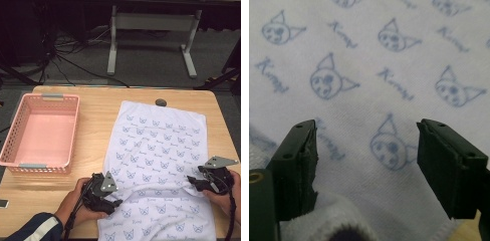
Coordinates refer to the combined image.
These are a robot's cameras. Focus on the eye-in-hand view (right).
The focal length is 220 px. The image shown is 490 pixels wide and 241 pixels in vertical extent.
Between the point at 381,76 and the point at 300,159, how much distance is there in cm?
10.1

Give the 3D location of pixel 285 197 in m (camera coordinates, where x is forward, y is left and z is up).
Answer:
(0.068, 0.027, -0.025)

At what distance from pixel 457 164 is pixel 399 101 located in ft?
0.267

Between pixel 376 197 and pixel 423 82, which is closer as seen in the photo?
pixel 376 197

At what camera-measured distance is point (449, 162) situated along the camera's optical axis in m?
0.078

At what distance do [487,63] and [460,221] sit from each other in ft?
0.400

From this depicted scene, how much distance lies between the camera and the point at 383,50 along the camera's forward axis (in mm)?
165

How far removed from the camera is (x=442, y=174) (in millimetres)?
83

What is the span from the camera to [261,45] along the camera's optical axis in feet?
0.502

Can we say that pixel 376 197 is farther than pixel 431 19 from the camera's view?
No

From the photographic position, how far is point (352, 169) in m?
0.120

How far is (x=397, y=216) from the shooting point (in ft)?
0.364

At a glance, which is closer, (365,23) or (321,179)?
(321,179)

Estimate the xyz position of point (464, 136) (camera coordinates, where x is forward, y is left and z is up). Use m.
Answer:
(0.142, -0.059, -0.010)

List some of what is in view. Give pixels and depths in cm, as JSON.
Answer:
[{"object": "flat cloth", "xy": [368, 146], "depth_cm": 12.8}]

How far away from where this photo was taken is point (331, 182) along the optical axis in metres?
0.115

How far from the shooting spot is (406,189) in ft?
0.391

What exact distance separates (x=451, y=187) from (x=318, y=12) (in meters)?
0.155
